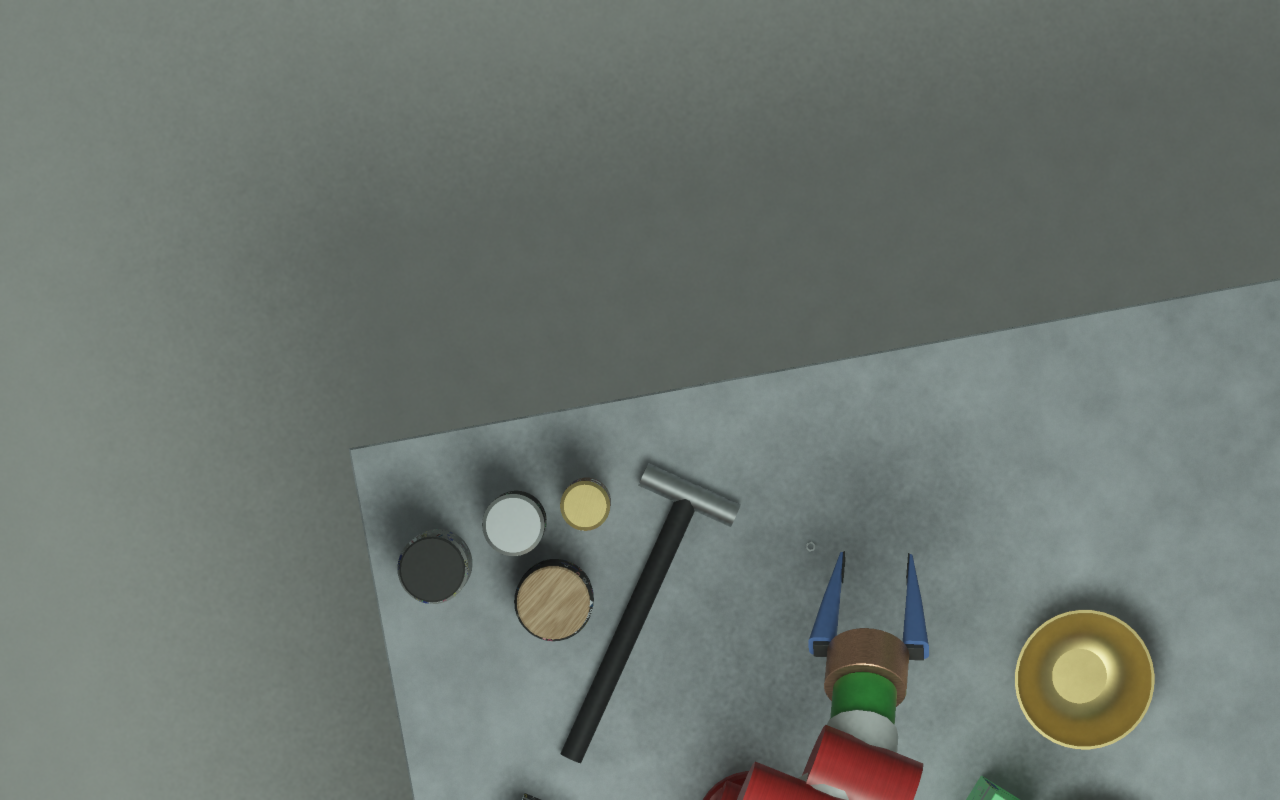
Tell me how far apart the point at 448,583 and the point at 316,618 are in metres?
1.083

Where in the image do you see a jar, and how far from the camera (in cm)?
[554,600], 461.7 cm

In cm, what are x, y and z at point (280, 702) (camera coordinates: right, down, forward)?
(-46.7, 39.3, 564.3)

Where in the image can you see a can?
[514,523]

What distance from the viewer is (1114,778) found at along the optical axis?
4726mm

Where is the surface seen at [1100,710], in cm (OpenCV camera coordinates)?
(50.0, 33.7, 471.7)

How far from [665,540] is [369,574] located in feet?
3.340

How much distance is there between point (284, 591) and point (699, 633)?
105.7 centimetres

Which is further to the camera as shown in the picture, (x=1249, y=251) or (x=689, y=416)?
(x=1249, y=251)

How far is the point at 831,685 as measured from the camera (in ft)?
14.367

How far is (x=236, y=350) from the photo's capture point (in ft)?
18.498

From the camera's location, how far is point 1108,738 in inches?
184.24

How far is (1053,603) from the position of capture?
472.4 centimetres

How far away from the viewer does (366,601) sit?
5.641m

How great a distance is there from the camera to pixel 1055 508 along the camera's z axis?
472.3 cm

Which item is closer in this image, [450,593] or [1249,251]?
[450,593]

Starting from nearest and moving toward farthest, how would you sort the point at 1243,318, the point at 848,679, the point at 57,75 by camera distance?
the point at 848,679 → the point at 1243,318 → the point at 57,75

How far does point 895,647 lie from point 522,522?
0.460 meters

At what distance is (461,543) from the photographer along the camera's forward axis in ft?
15.263
